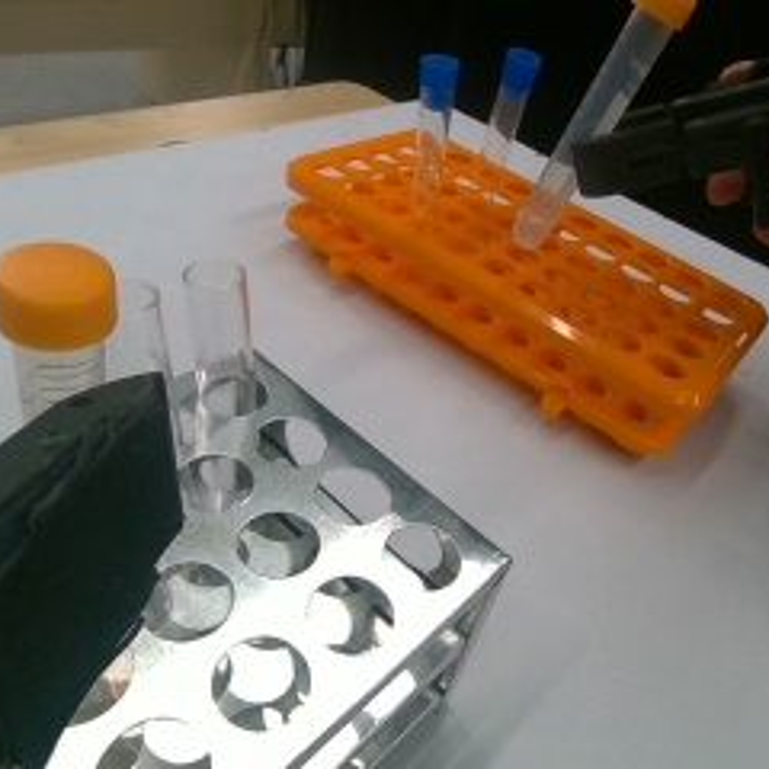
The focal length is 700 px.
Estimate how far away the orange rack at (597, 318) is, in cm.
34.9
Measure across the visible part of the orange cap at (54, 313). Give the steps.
True size ≈ 2.1 cm
Edges: (54, 245), (54, 350)
Apparent size = 350 − 245 = 105 px
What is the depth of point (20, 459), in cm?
6.6
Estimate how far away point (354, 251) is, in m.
0.366
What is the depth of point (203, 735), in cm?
12.4
